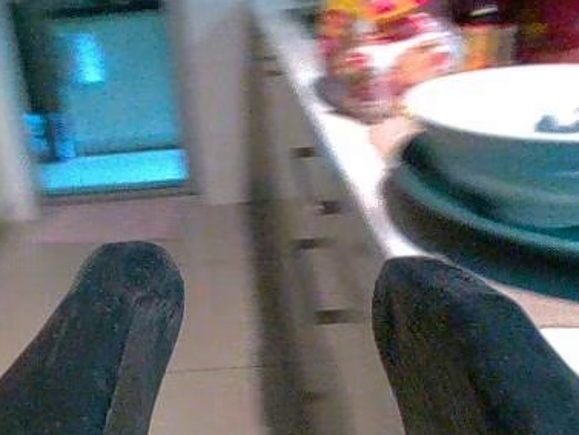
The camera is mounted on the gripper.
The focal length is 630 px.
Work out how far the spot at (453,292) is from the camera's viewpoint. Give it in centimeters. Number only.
8.7
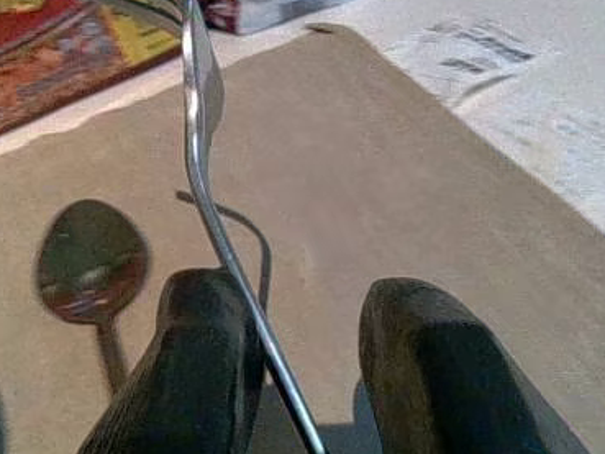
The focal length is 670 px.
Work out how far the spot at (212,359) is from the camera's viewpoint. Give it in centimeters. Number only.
7.3
